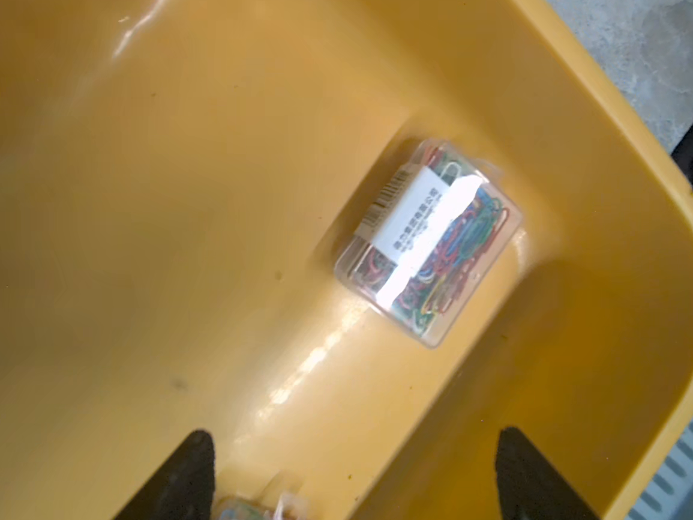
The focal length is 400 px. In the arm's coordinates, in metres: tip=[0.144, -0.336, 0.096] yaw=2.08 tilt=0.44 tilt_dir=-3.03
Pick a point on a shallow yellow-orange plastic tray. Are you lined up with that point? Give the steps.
Shallow yellow-orange plastic tray: pixel (127, 58)
Going straight down, the gripper lands at: (321, 327)
Error right in the image ~ -0.072 m
Error up in the image ~ 0.103 m
Image right, in the arm's axes = (cos(yaw), sin(yaw)) = (cos(2.08), sin(2.08)) = (-0.487, 0.873)
Image up, in the arm's axes = (-sin(yaw), cos(yaw)) = (-0.873, -0.487)
Move = error right * image right + error up * image up = -0.072 * (-0.487, 0.873) + 0.103 * (-0.873, -0.487) = (-0.055, -0.113) m
New position = tip + move = (0.144, -0.336) + (-0.055, -0.113) = (0.089, -0.449) m
Distance to move = sqrt((-0.055)**2 + (-0.113)**2) = 0.126 m
Lined up (within 0.02 m)? 0.126 >= 0.02, so no
